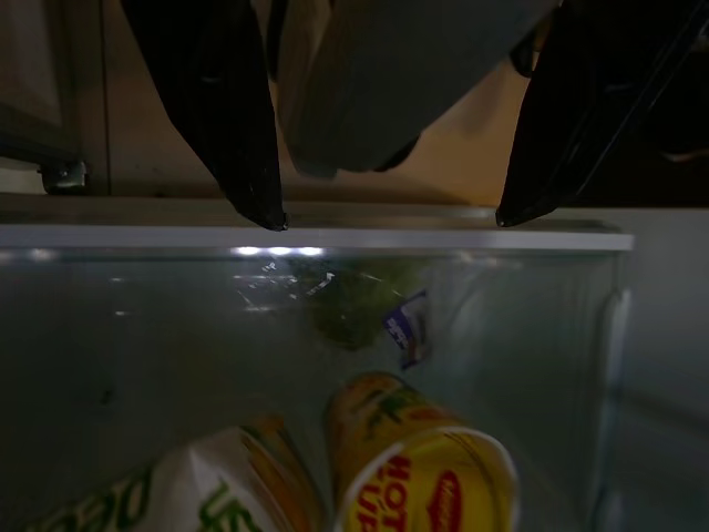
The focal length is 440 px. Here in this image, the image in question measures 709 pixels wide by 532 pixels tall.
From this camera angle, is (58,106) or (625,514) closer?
(625,514)

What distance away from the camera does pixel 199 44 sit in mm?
65

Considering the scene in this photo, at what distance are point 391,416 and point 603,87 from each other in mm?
127

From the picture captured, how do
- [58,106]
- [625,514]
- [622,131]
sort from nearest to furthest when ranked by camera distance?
1. [622,131]
2. [625,514]
3. [58,106]

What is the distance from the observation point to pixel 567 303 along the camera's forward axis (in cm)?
31.7

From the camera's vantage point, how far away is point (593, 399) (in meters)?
0.300

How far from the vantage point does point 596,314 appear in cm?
29.5

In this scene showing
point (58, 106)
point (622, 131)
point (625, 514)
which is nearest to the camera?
point (622, 131)

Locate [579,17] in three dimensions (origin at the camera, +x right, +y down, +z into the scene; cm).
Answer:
(3.7, -4.3, 7.2)

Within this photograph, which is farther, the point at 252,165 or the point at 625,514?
the point at 625,514

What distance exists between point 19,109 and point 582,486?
0.506 meters

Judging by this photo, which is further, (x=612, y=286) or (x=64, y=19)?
(x=64, y=19)

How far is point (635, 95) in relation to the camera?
0.071 m

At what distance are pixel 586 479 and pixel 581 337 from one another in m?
0.097

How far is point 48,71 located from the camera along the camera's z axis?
1.315 feet

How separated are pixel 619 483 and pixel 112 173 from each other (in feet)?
1.829

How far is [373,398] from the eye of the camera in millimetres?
192

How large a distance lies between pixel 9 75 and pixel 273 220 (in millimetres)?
360

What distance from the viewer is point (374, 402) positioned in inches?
7.34

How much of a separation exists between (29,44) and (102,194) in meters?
0.157

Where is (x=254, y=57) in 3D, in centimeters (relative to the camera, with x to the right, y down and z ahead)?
(-1.9, -4.1, 8.0)

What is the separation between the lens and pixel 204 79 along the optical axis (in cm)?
6.9

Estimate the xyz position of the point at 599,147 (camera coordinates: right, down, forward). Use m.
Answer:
(0.045, -0.024, 0.080)
